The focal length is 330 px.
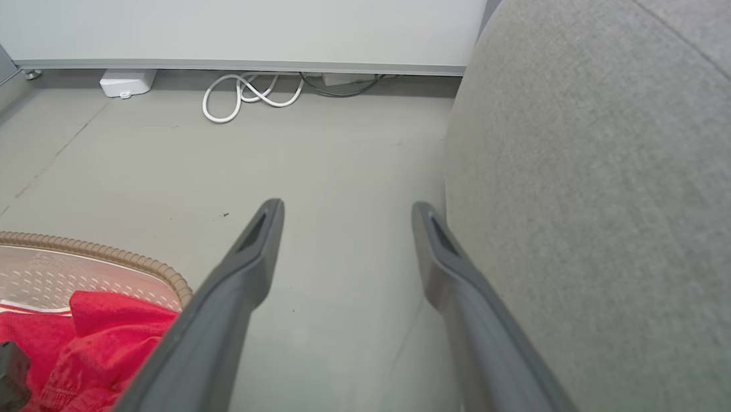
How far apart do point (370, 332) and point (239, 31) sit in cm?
52.9

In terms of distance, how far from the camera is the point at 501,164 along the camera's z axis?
208mm

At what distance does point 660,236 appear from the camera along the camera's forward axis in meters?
0.102

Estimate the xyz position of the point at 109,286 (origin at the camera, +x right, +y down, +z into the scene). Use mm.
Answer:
(-241, 76, 291)

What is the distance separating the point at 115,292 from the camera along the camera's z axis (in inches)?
11.81

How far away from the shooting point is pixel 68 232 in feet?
1.447

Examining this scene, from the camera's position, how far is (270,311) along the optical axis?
38.9 cm

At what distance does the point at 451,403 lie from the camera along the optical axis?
341 mm

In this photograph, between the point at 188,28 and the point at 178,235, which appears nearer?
the point at 178,235

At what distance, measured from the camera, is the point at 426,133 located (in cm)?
59.2

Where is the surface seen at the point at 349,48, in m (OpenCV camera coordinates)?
(-0.030, -0.278, 0.565)

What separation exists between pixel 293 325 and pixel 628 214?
347 millimetres

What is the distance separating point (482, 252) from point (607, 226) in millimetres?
102

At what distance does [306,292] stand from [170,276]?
188 mm

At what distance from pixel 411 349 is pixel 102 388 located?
29.7cm

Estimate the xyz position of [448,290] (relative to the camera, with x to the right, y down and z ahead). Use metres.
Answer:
(0.019, 0.020, 0.078)

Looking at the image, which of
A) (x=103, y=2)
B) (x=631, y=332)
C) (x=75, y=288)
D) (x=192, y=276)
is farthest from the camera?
(x=103, y=2)

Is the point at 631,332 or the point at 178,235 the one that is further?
the point at 178,235

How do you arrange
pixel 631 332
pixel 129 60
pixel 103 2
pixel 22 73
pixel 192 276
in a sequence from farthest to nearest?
1. pixel 22 73
2. pixel 129 60
3. pixel 103 2
4. pixel 192 276
5. pixel 631 332

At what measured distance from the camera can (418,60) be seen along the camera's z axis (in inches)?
22.81

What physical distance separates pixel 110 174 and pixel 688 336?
669mm

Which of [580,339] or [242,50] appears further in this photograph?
[242,50]

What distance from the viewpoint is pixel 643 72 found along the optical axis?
126mm
